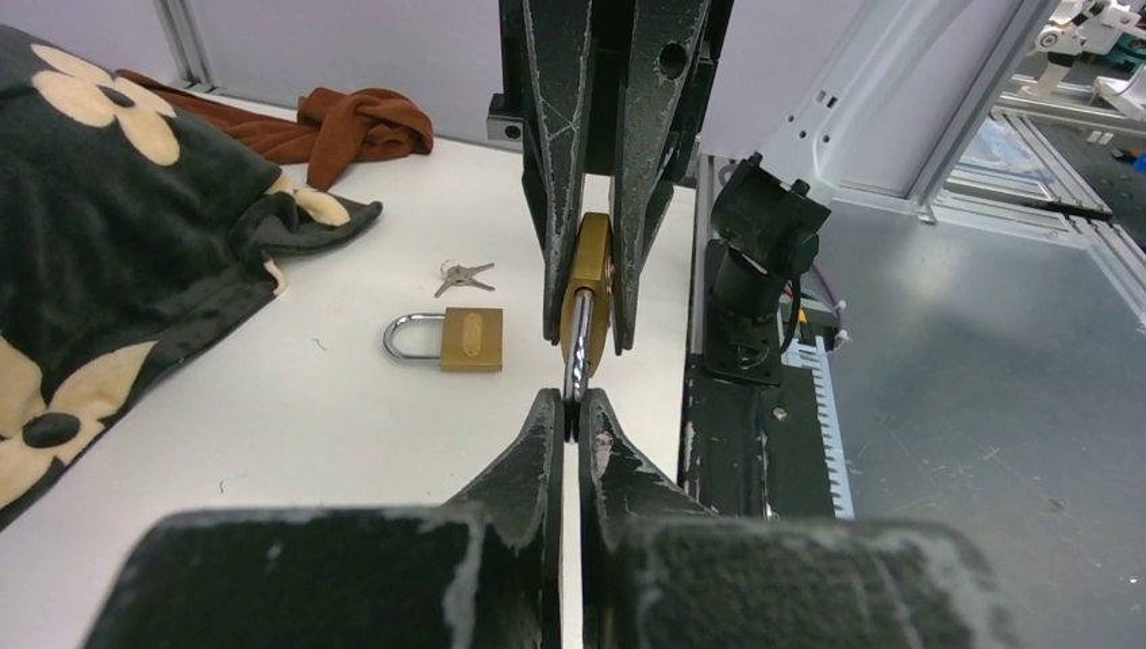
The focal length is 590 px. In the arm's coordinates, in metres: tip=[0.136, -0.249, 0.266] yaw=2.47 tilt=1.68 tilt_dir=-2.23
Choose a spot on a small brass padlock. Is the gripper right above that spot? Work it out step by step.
Small brass padlock: pixel (470, 325)
Where the gripper would land: below the image
Error right in the image ~ -0.069 m
Error up in the image ~ 0.263 m
Image right, in the arm's axes = (cos(yaw), sin(yaw)) = (cos(2.47), sin(2.47)) = (-0.783, 0.622)
Image up, in the arm's axes = (-sin(yaw), cos(yaw)) = (-0.622, -0.783)
Move = error right * image right + error up * image up = -0.069 * (-0.783, 0.622) + 0.263 * (-0.622, -0.783) = (-0.110, -0.249) m
Target = tip + move = (0.136, -0.249) + (-0.110, -0.249) = (0.026, -0.498) m
Length of the move = sqrt((-0.110)**2 + (-0.249)**2) = 0.272 m
Lined up (within 0.02 m)? 0.272 >= 0.02, so no
